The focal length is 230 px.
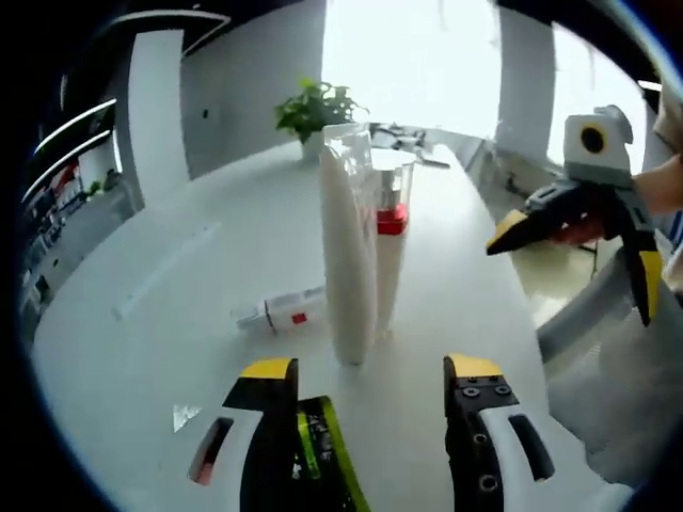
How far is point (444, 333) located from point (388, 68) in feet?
7.310

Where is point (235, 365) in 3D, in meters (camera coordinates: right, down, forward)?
(-0.124, 0.099, 0.177)

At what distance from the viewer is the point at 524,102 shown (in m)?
1.260

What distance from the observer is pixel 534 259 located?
1.586 meters

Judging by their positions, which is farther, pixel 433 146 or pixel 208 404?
pixel 433 146

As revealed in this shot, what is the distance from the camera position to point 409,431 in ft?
0.459

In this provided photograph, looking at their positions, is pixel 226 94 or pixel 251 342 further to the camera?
pixel 226 94

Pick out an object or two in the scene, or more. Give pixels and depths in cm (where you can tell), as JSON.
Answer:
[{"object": "small white bottle", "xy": [284, 313], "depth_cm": 20.4}, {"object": "white tabletop", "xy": [160, 352]}, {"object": "potted plant", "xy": [316, 110], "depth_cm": 68.5}, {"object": "clear-capped pump bottle", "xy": [391, 203]}, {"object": "tall white tube", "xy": [348, 267], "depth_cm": 9.9}, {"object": "flat green packet", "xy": [323, 448], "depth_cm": 12.5}]

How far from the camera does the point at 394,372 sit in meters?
0.185

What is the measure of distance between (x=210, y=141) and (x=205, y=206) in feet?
8.468

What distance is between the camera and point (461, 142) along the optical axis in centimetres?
168.5

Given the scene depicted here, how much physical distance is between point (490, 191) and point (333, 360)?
6.714ft

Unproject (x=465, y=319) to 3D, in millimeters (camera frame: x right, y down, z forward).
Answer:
(116, 64, 233)

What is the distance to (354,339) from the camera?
0.453ft

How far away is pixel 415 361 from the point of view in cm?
19.4

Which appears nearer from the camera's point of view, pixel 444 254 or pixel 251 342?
pixel 251 342

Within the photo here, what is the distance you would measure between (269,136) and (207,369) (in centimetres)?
257.9

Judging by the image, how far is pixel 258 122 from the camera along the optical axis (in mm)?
1969
